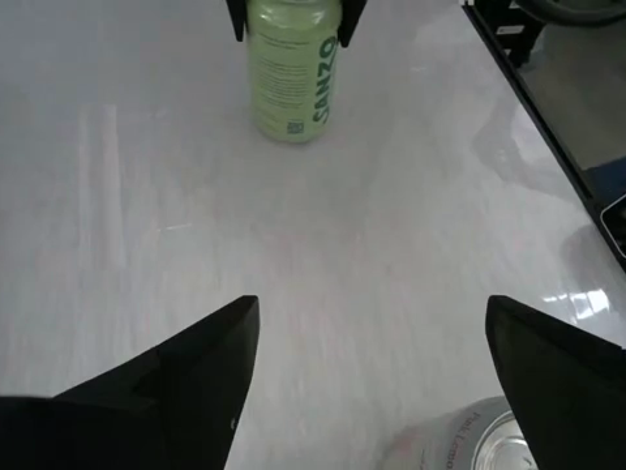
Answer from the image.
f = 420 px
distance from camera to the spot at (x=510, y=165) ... 36.5cm
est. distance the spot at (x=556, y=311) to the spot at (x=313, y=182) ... 20.7cm
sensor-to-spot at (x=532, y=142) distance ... 37.9cm
